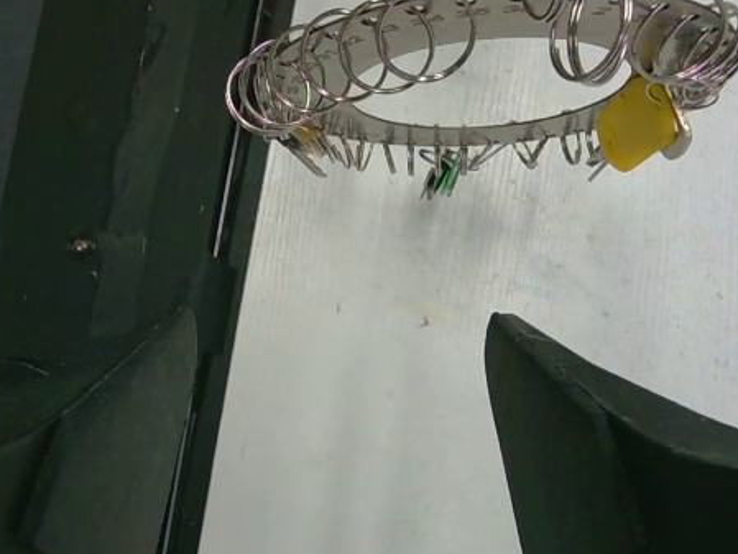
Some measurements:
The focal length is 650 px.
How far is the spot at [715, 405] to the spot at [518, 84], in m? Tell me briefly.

The estimated distance from the spot at [518, 84] to the spot at [715, 405] is 0.212 meters.

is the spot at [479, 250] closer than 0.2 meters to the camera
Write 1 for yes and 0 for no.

0

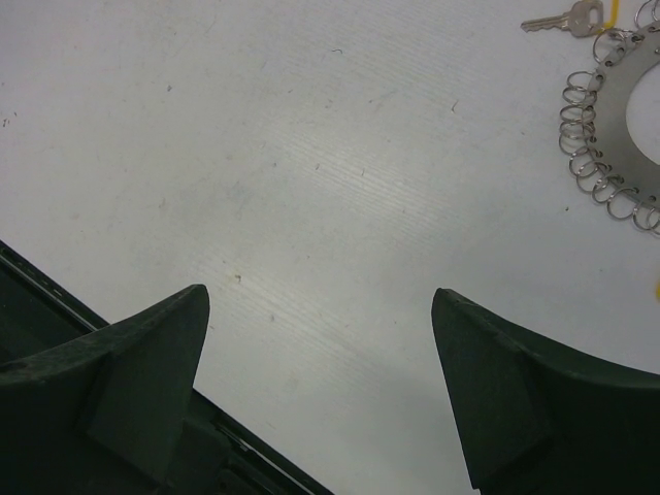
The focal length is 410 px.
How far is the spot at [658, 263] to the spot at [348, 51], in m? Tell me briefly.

The estimated distance from the spot at [348, 51] to the spot at [658, 263] is 0.279 meters.

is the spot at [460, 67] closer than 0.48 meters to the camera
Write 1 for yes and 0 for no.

1

